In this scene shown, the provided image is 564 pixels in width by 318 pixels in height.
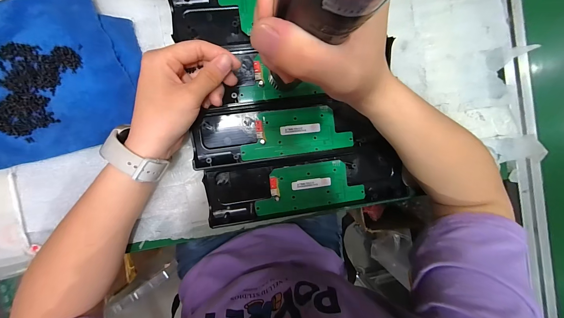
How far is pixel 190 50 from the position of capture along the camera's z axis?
0.221m

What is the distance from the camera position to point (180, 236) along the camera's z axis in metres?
0.296

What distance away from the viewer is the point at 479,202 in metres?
0.254

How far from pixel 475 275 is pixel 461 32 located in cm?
29.8

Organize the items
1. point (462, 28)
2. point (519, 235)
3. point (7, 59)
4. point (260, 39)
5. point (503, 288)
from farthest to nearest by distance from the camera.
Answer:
point (462, 28) > point (7, 59) > point (519, 235) > point (503, 288) > point (260, 39)

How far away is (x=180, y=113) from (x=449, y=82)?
13.25 inches

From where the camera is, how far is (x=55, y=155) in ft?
0.881

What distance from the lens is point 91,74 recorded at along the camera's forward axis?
0.268 meters

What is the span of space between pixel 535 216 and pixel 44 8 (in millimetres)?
676

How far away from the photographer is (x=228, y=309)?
0.930ft

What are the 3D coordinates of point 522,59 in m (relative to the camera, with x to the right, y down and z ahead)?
(0.343, -0.141, 0.343)

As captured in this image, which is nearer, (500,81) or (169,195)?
(169,195)

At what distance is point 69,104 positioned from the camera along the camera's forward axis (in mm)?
267

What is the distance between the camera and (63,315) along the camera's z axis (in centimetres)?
23.5

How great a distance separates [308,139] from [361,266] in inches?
41.64

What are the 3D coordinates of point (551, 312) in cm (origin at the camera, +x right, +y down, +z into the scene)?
(39.2, 22.3, 35.0)

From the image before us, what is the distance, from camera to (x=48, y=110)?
26.6 cm

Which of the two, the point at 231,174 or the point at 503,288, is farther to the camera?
the point at 231,174

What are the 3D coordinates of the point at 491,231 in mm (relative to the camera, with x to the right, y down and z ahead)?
(199, 69, 228)

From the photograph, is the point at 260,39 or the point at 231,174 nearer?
the point at 260,39

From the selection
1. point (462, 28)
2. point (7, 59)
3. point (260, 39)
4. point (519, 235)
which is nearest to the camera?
point (260, 39)

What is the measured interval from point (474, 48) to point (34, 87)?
1.753ft

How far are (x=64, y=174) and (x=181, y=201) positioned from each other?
13.4 cm
